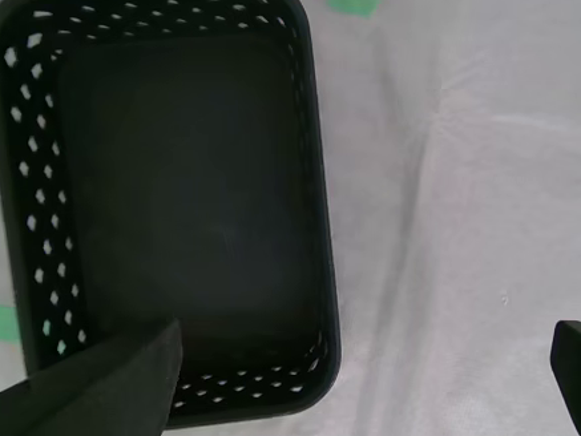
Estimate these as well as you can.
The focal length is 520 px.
Point (460, 39) has a depth from the camera of 10.9in.
The distance from point (198, 352) to point (178, 243) is 2.4in.
In camera coordinates, point (198, 352) has a depth of 11.1in.
The Euclidean distance from point (399, 342) to point (379, 45) measures 6.4in.
Point (399, 342) lies at roughly 11.1in from the camera.
From where the picture was taken, point (178, 243) is about 11.0in away.
Measured from the camera, point (379, 45) is 10.9in away.
